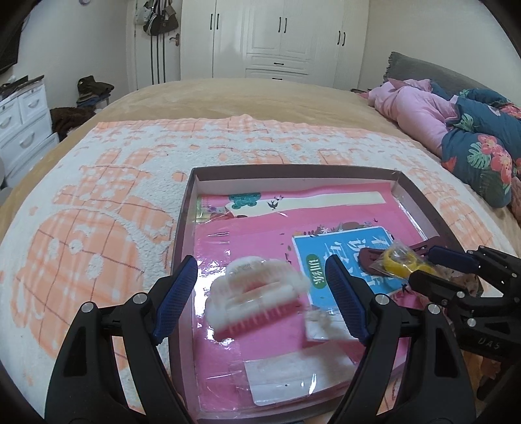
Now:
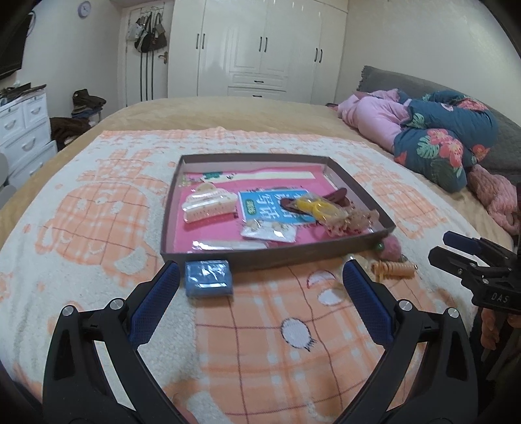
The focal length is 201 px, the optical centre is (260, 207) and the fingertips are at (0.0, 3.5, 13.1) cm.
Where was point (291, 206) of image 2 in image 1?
[376, 268]
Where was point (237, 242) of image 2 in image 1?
[305, 364]
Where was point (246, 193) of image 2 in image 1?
[305, 241]
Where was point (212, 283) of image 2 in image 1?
out of view
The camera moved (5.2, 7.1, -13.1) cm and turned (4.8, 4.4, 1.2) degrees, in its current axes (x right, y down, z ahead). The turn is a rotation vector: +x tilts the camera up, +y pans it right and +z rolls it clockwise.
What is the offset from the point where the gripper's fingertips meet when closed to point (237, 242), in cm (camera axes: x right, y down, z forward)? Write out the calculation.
Same point in image 1: (305, 364)
Lens distortion: too large to triangulate
Estimated depth ≈ 21.4 cm
Right of the camera = (x - centre x) · depth / focal length = (237 - 260) · 21.4 / 201 = -2.4 cm
Down from the camera = (y - centre y) · depth / focal length = (242 - 207) · 21.4 / 201 = 3.7 cm
From the fingertips = (right, down, depth) - fingertips = (-2.4, 3.7, 21.4) - (0.0, 3.5, 13.1) = (-2.4, 0.2, 8.3) cm
Between the fingers? no
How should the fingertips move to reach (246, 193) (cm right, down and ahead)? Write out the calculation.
Same point in image 1: (305, 241)
Lens distortion: small
Corrected for the turn = (305, 241) rotated by (-4.8, -4.4, -1.2) degrees = (291, 257)
Disparity in y = 257 - 193 = 64 px
Pixels from centre = 257 - 207 = 50 px
Depth = (focal length · move down - pixels from centre · move ahead) / disparity = (201 · 7.1 - 50 · (-13.1)) / 64 = (1427.1 - (-655)) / 64 = 2082.1 / 64 = 32.5 cm
Right of the camera = (x - centre x) · depth / focal length = (246 - 260) · 32.5 / 201 = -2.3 cm
Down from the camera = (y - centre y) · depth / focal length = (193 - 207) · 32.5 / 201 = -2.3 cm
From the fingertips = (right, down, depth) - fingertips = (-2.3, -2.3, 32.5) - (0.0, 3.5, 13.1) = (-2.3, -5.8, 19.4) cm
Between the fingers? no
